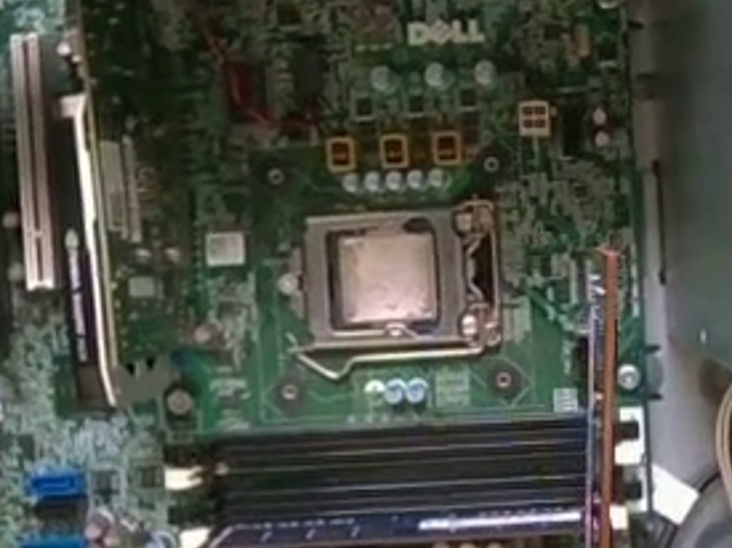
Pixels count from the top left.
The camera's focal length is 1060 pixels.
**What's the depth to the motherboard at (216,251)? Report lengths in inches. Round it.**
15 inches

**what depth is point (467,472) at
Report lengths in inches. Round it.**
14 inches

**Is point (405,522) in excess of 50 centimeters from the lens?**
nope

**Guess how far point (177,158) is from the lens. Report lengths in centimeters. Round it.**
37 centimeters

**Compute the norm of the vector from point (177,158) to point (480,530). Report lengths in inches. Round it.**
6 inches

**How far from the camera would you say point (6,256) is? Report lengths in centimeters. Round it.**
38 centimeters

